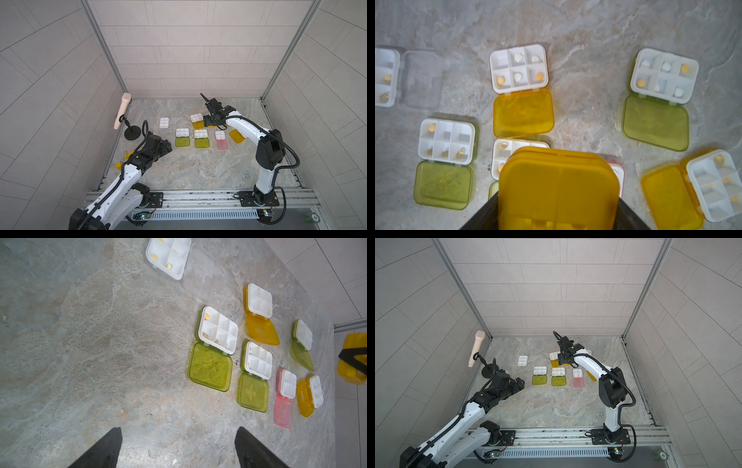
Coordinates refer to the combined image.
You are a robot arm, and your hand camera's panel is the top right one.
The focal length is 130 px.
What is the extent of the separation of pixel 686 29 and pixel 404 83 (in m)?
0.52

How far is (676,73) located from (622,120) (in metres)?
0.11

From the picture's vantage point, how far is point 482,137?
9.20 inches

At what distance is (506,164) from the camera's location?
0.07 metres

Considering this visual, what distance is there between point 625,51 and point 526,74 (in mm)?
179

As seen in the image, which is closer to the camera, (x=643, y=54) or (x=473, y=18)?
(x=643, y=54)

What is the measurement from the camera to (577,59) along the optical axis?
9.10 inches

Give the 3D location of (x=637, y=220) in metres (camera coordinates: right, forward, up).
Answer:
(0.043, 0.066, -0.047)

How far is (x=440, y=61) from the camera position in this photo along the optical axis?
0.793ft

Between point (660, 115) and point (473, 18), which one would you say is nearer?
point (660, 115)

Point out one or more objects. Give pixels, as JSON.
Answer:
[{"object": "held orange pillbox", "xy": [557, 189]}]

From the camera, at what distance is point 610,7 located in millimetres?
232

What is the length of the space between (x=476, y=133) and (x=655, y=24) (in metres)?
0.37

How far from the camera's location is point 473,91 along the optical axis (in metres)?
0.24

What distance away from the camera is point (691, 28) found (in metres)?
0.23

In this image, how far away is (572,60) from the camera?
232 mm

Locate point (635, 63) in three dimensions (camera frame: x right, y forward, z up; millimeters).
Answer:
(138, 213, 90)

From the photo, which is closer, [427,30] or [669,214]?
[669,214]
